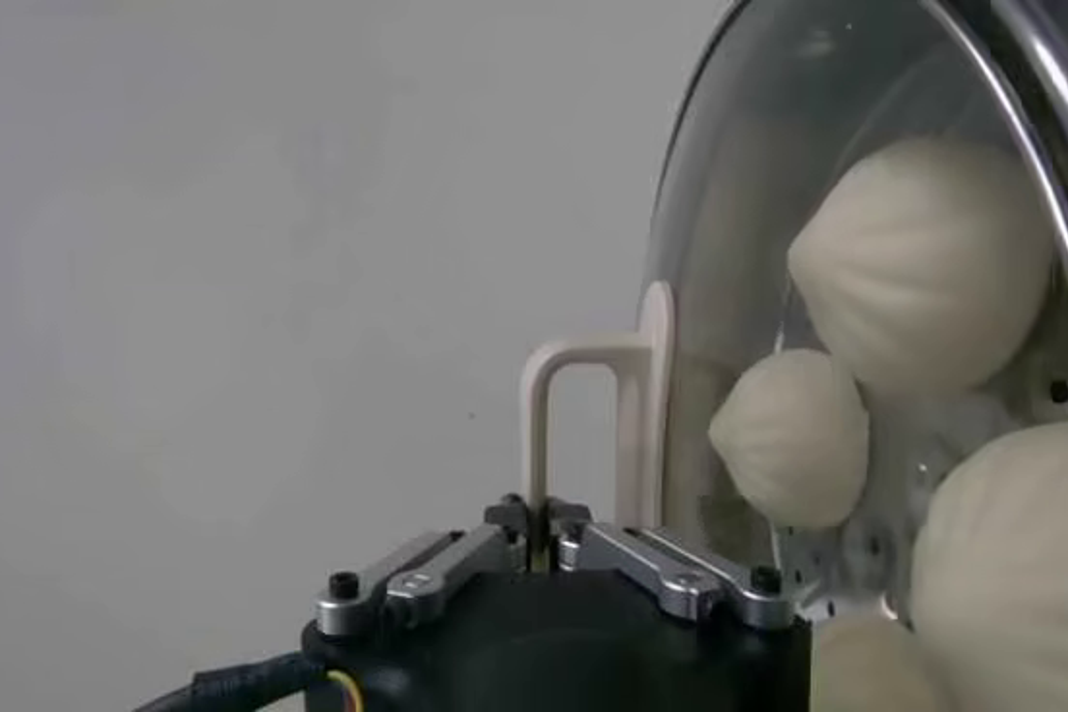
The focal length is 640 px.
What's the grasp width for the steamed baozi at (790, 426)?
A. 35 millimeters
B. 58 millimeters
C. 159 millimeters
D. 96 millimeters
B

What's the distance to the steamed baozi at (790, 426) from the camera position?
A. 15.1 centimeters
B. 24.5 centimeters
B

